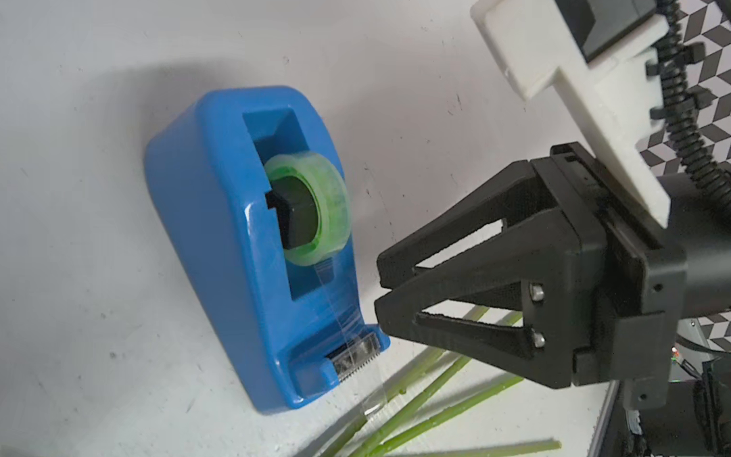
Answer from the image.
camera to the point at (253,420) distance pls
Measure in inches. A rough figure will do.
8in.
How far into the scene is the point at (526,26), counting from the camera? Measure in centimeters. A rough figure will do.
13cm.
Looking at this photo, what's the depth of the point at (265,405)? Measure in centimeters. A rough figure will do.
18cm.
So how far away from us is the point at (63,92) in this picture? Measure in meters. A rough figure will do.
0.18m.
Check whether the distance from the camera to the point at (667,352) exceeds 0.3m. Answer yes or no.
No.
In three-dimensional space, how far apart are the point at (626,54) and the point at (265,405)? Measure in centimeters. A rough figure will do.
17cm.
